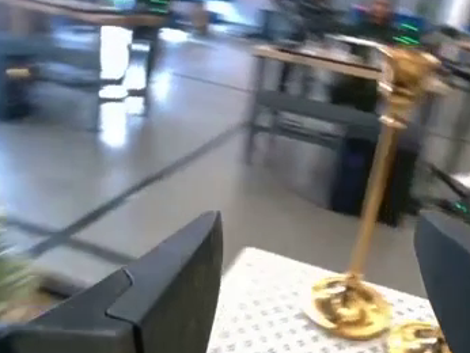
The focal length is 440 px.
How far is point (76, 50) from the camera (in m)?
3.384
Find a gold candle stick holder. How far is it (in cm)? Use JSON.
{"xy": [348, 308], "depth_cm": 32.4}
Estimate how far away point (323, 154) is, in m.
3.685
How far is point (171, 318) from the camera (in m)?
0.066
